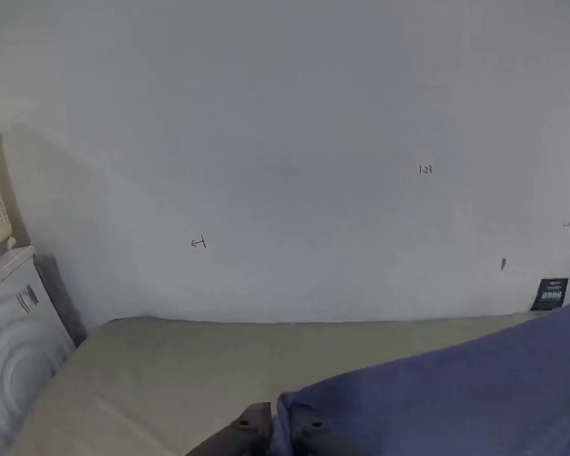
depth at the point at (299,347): 77.9cm
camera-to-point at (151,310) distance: 94.7cm
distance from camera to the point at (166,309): 93.8cm
